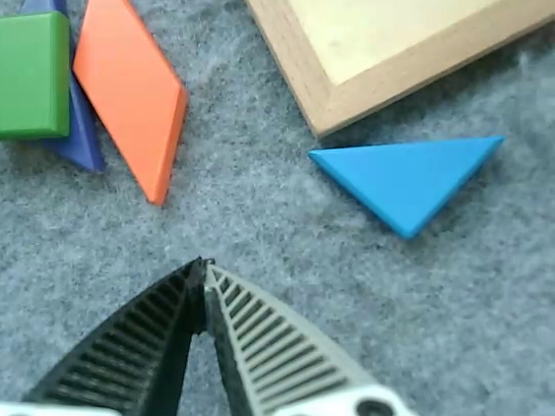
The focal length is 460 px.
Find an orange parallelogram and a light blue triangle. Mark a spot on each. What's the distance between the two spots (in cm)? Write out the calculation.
Orange parallelogram: pixel (129, 78), depth ≈ 12.9 cm
Light blue triangle: pixel (408, 169), depth ≈ 11.3 cm
Difference in the image plane ≈ 7.7 cm
Depth difference = 12.9 - 11.3 = 1.6 cm
Total distance = √(difference in the image plane² + depth difference²) = √(7.7² + 1.6²) = 7.9 cm
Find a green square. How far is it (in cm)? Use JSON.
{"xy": [6, 74], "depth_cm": 12.8}
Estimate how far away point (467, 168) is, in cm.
11.1
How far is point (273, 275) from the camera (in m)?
0.126
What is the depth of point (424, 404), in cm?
11.8
